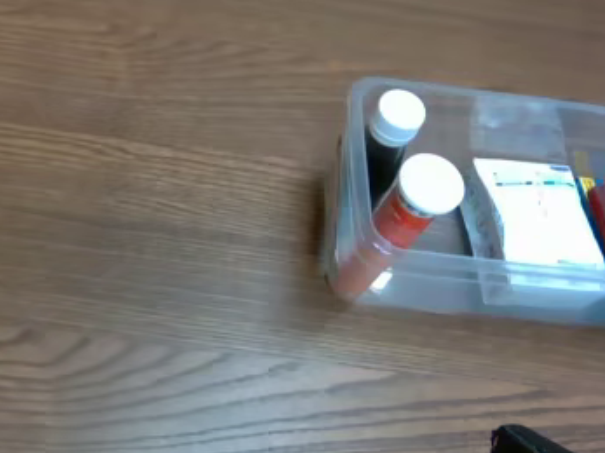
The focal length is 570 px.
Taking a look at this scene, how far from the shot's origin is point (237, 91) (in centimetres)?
48.2

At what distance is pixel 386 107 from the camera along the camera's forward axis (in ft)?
1.161

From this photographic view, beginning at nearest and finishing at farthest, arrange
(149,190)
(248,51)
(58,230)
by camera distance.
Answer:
(58,230) < (149,190) < (248,51)

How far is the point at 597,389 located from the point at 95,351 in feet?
1.169

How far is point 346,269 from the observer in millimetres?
374

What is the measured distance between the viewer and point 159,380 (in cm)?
35.4

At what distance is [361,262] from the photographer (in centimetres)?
35.2

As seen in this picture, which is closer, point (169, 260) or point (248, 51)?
point (169, 260)

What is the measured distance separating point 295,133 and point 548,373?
10.30 inches

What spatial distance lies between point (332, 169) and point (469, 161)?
0.108m

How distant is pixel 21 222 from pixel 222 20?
0.862ft

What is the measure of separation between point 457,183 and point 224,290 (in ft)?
0.570

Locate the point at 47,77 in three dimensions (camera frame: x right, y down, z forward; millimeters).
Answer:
(-207, -122, 440)

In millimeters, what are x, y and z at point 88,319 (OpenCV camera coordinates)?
(-142, 62, 359)

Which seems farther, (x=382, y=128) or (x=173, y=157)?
(x=173, y=157)

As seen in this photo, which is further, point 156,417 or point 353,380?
point 353,380

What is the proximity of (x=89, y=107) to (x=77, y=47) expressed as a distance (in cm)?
6.5

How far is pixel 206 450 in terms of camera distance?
0.342 metres

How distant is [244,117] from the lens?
0.471 meters

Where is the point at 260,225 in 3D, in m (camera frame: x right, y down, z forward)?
(-0.032, -0.001, 0.427)

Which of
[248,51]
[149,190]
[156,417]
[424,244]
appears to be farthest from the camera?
[248,51]

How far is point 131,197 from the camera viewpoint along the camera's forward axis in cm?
40.9

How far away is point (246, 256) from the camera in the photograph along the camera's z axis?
0.412 m
